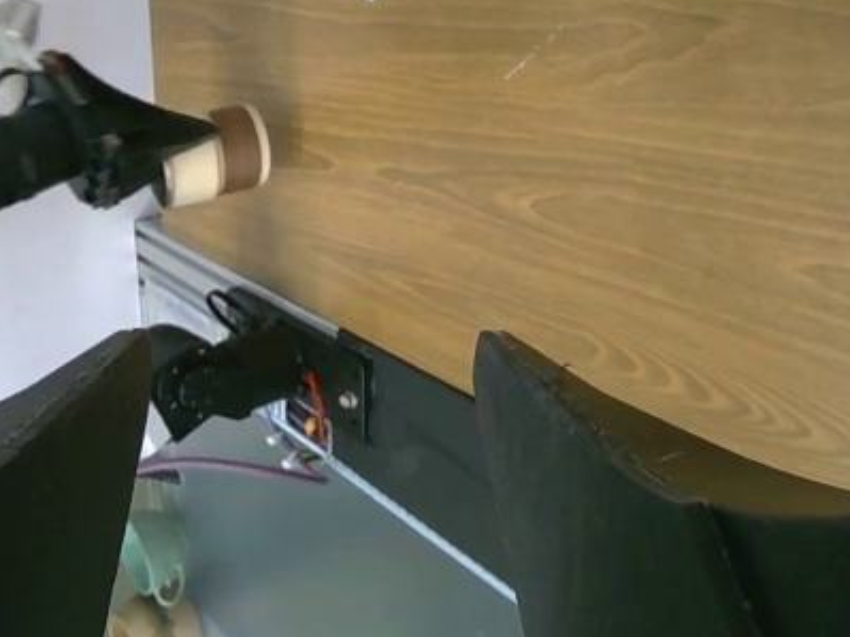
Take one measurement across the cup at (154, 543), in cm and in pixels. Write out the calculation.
True span ≈ 10.0 cm
Opposite edges: (154, 512), (154, 597)
Span in the image = 597 − 512 = 85 px
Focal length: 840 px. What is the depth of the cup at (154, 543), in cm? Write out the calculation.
Depth = focal length × true span / span in the image = 840 × 10.0 / 85 = 98.8 cm
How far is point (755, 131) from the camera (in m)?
0.375
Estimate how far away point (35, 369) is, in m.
0.906
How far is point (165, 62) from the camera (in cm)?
83.2
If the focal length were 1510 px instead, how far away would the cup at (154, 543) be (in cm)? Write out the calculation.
Depth = focal length × true span / span in the image = 1510 × 10.0 / 85 = 177.6 cm
